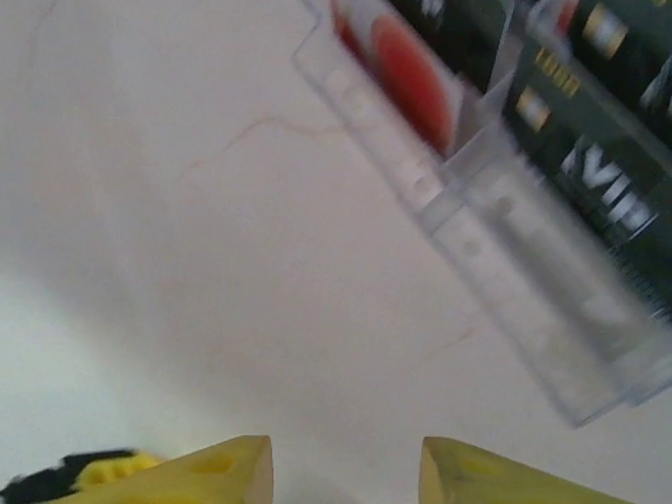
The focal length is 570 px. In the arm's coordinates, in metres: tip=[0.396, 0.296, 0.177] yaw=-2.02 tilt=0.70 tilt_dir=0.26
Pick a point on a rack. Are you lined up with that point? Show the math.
Rack: at (528, 334)
Where the gripper would land if lowered vertically: (529, 357)
Error right in the image ≈ -0.001 m
Error up in the image ≈ 0.011 m
Image right, in the arm's axes = (cos(yaw), sin(yaw)) = (cos(-2.02), sin(-2.02)) = (-0.434, -0.901)
Image up, in the arm's axes = (-sin(yaw), cos(yaw)) = (0.901, -0.434)
Move = error right × image right + error up × image up = -0.001 × (-0.434, -0.901) + 0.011 × (0.901, -0.434) = (0.010, -0.004) m
New position = tip + move = (0.396, 0.296) + (0.010, -0.004) = (0.406, 0.292) m
Length of the move = √(0.010² + (-0.004)²) = 0.011 m
Lined up (within 0.02 m)? 0.011 < 0.02, so yes
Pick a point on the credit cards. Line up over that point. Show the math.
Credit cards: at (599, 133)
Where the gripper would land if lowered vertically: (529, 357)
Error right in the image ≈ 0.035 m
Error up in the image ≈ 0.071 m
Image right, in the arm's axes = (cos(yaw), sin(yaw)) = (cos(-2.02), sin(-2.02)) = (-0.434, -0.901)
Image up, in the arm's axes = (-sin(yaw), cos(yaw)) = (0.901, -0.434)
Move = error right × image right + error up × image up = 0.035 × (-0.434, -0.901) + 0.071 × (0.901, -0.434) = (0.049, -0.062) m
New position = tip + move = (0.396, 0.296) + (0.049, -0.062) = (0.445, 0.234) m
Length of the move = √(0.049² + (-0.062)²) = 0.079 m
Lined up to begin with (within 0.02 m)? 0.079 ≥ 0.02, so no
